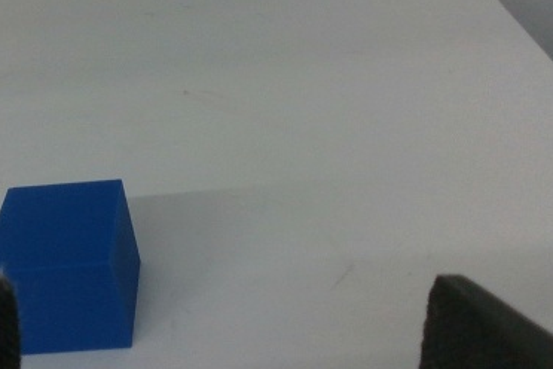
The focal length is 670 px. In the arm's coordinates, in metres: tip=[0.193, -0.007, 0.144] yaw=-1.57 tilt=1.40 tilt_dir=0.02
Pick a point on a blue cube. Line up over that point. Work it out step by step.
Blue cube: at (64, 262)
Going straight down, the gripper lands: below the picture
Error right in the picture ≈ -0.061 m
Error up in the picture ≈ 0.106 m
Picture right, in the arm's axes = (cos(yaw), sin(yaw)) = (cos(-1.57), sin(-1.57)) = (0.001, -1.000)
Picture up, in the arm's axes = (-sin(yaw), cos(yaw)) = (1.000, 0.001)
Move = error right * picture right + error up * picture up = -0.061 * (0.001, -1.000) + 0.106 * (1.000, 0.001) = (0.106, 0.061) m
Target = tip + move = (0.193, -0.007) + (0.106, 0.061) = (0.299, 0.054) m
Distance to move = sqrt(0.106^2 + 0.061^2) = 0.122 m
Lined up before moving (within 0.02 m)? 0.122 >= 0.02, so no
